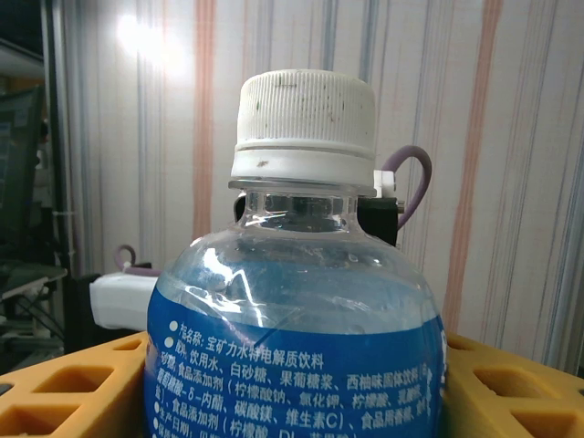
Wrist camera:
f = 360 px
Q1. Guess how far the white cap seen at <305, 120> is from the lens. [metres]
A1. Maybe 0.068m.

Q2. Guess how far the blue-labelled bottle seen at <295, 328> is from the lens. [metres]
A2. Maybe 0.051m.

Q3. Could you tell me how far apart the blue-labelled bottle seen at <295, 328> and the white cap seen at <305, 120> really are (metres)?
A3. My estimate is 0.038m.

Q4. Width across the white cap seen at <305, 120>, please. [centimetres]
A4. About 2.8cm.

